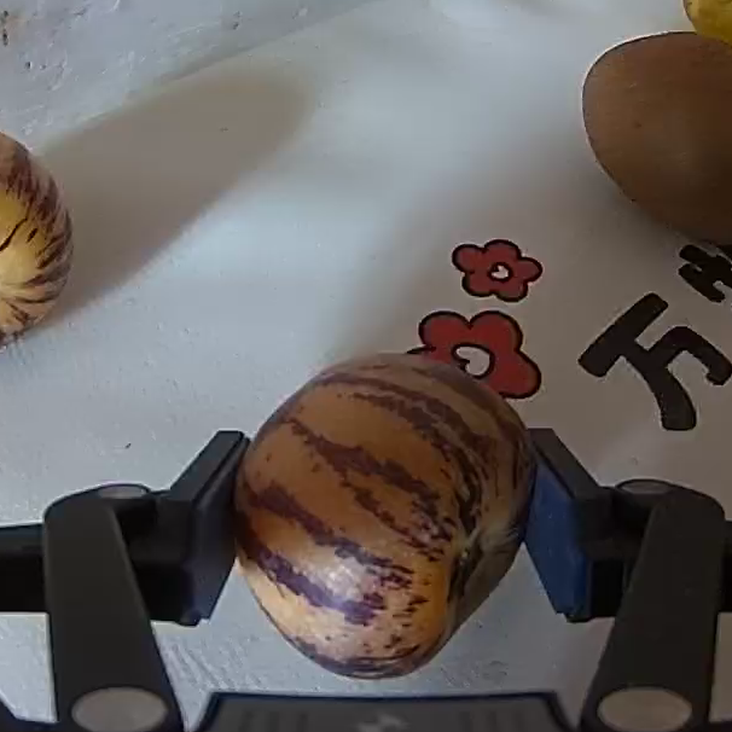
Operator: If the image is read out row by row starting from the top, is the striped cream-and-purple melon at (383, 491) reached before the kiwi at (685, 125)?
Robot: No.
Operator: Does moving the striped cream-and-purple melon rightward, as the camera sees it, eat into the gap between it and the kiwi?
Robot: Yes.
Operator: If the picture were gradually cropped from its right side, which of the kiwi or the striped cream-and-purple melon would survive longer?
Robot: The striped cream-and-purple melon.
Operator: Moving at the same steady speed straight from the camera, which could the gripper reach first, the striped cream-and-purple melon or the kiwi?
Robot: The striped cream-and-purple melon.
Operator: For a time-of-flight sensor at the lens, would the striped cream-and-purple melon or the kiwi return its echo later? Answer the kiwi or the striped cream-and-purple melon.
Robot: The kiwi.
